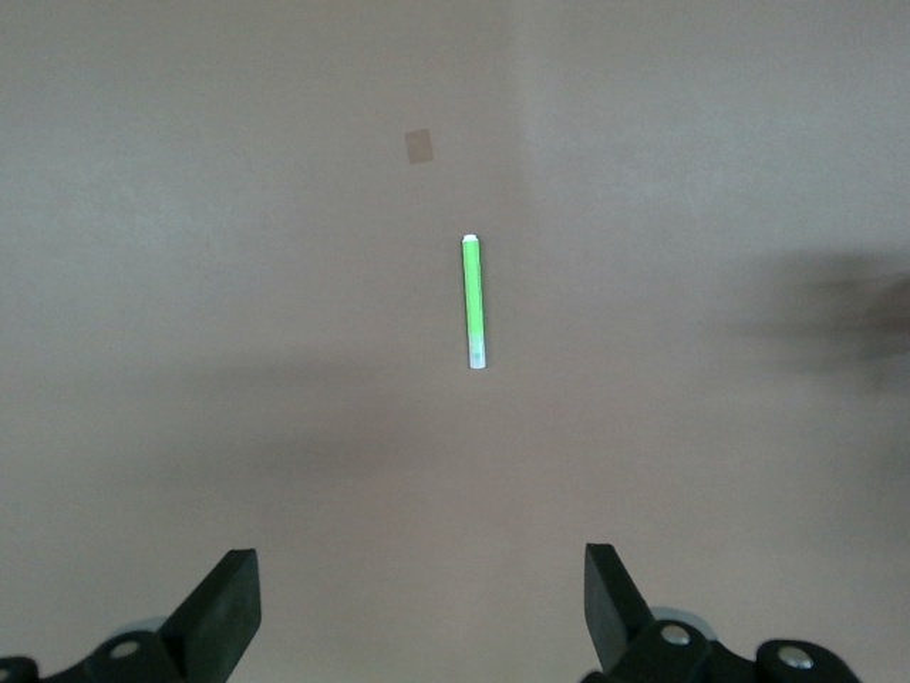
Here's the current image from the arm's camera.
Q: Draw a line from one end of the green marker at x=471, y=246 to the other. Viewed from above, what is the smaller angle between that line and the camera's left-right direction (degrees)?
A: 86
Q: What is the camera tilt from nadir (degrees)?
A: 9
